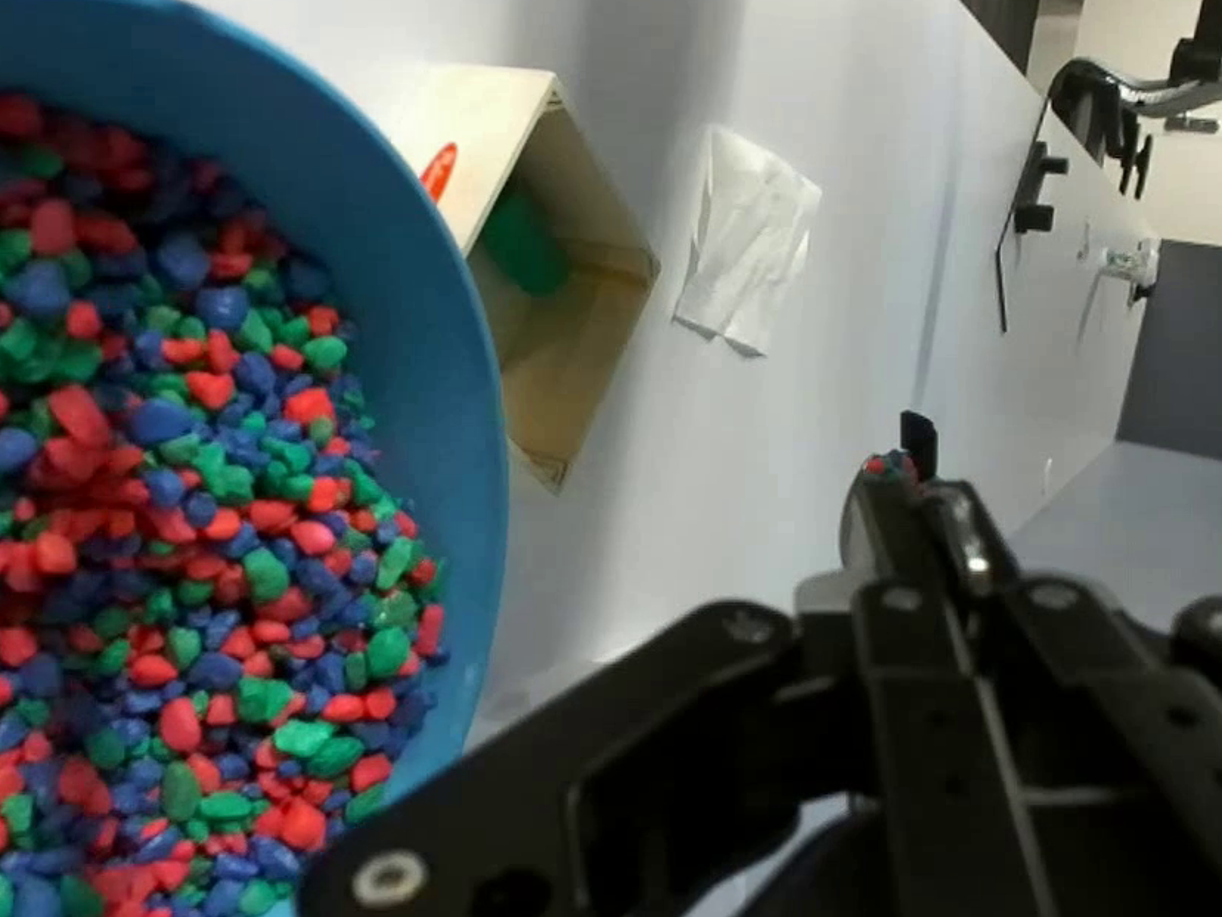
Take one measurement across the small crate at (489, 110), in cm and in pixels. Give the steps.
Physical size ≈ 15.8 cm
Opposite edges: (471, 65), (601, 397)
Apparent size = sqrt((601 - 471)^2 + (397 - 65)^2) = 357 px
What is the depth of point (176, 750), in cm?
19.2
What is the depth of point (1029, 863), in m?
0.08
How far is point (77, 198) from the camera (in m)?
0.15
